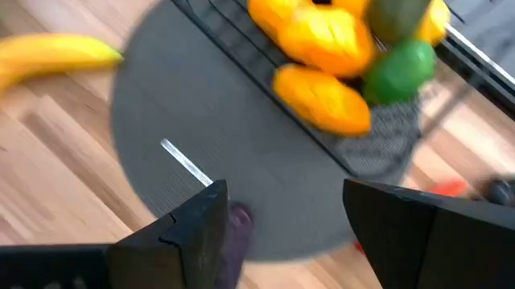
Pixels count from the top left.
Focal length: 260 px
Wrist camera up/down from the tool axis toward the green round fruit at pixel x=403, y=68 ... up
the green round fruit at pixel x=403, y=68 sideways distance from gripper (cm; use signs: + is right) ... 12
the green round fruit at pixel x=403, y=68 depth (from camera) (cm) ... 23
